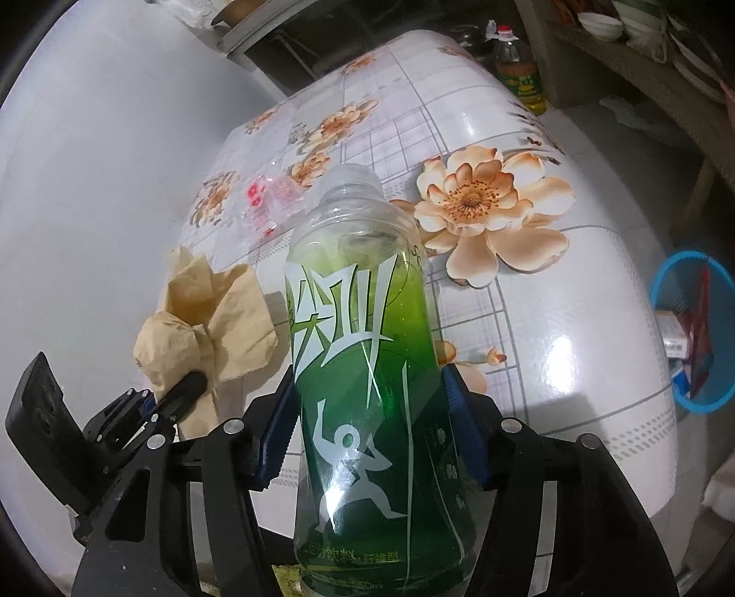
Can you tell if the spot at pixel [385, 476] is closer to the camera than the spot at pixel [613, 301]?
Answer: Yep.
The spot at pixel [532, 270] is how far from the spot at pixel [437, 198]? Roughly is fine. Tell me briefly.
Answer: 8 cm
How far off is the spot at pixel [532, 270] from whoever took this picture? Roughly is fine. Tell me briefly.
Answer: That's 13 cm.
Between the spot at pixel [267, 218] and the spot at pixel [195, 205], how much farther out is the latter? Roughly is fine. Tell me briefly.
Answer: By about 17 cm.
